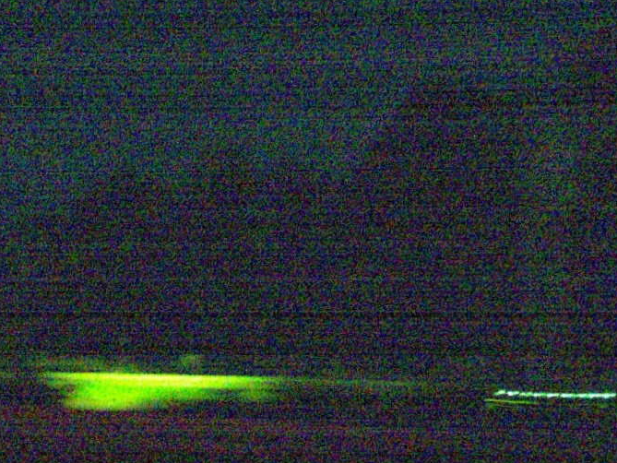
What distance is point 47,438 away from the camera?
838 centimetres

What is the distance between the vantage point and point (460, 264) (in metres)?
60.8

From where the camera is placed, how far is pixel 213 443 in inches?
296

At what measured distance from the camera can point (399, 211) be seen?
214 ft

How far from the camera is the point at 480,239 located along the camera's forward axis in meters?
61.2

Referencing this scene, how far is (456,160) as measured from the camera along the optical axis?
63928mm

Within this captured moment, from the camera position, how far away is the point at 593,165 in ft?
157

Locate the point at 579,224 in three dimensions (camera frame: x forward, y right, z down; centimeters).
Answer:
(4691, 1216, -17)

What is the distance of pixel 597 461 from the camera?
6.23 metres

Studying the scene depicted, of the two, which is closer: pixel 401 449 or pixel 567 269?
pixel 401 449

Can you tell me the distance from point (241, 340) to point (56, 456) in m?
60.2

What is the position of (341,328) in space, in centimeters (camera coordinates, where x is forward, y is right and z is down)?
(5999, 198, 602)

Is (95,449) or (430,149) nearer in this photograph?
(95,449)

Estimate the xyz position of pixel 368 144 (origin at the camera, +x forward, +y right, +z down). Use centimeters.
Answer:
(6749, 382, -576)

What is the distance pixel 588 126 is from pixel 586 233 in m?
6.56

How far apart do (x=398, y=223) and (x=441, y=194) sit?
3.21m

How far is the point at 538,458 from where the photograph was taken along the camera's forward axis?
6365 millimetres

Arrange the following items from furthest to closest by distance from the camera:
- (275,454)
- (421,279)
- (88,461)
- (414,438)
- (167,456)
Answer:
(421,279)
(88,461)
(167,456)
(275,454)
(414,438)

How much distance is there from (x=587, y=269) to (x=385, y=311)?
57.1 ft

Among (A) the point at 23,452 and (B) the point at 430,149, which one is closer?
(A) the point at 23,452

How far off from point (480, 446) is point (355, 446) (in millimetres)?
951

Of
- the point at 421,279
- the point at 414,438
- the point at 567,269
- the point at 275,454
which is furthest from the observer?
the point at 421,279

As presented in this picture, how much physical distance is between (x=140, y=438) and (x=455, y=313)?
151 ft
